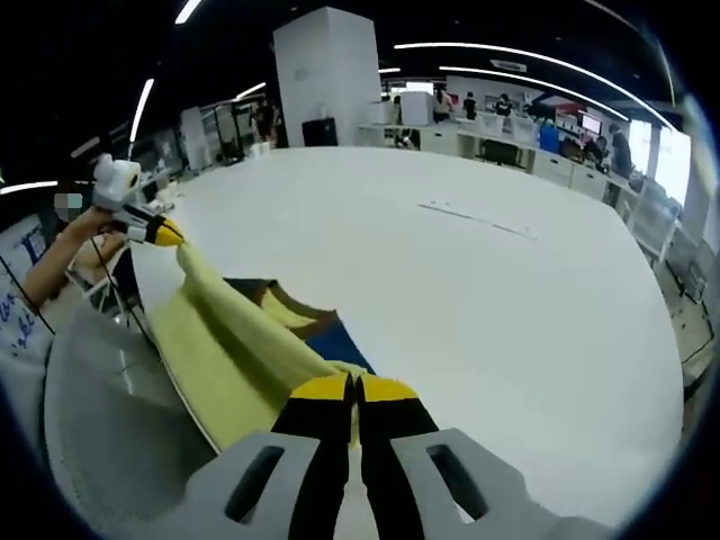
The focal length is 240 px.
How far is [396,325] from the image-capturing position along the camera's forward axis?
0.272 metres

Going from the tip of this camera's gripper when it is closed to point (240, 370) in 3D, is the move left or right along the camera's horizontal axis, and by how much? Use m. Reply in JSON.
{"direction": "left", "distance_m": 0.139}

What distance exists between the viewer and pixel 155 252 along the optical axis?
0.510 meters

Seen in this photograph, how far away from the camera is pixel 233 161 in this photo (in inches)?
54.06

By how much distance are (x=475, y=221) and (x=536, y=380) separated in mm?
357

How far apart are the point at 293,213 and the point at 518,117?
2.262m

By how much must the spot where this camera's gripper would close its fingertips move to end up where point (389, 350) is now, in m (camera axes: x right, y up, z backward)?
(0.026, -0.030, -0.119)

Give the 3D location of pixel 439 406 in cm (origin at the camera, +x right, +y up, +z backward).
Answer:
(7.9, -12.8, -18.9)

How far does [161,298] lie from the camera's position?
34.9 centimetres

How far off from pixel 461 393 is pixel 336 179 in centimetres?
69.8

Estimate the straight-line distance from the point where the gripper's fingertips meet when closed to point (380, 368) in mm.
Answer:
114

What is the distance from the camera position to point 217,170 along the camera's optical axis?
1.364 m

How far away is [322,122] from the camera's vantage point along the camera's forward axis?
7.641 ft

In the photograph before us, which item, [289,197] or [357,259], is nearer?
[357,259]

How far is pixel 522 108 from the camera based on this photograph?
3479 mm

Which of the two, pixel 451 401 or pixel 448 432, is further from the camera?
pixel 451 401

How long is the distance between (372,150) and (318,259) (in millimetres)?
916

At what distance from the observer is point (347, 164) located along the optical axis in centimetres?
87.2

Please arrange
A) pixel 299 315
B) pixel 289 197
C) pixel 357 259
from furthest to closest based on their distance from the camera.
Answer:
pixel 289 197, pixel 357 259, pixel 299 315

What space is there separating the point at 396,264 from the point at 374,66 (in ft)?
11.545

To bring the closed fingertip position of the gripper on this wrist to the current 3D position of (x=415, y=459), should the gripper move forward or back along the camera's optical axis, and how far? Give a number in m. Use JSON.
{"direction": "back", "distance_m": 0.080}

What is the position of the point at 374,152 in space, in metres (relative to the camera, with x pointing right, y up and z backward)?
(0.088, 0.564, -1.031)

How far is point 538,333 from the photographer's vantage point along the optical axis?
228mm

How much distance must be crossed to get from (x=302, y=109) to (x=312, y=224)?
2969mm

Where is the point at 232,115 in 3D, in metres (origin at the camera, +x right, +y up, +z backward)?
(-3.037, 3.855, -4.376)

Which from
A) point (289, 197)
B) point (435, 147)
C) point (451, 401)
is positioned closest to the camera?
point (451, 401)
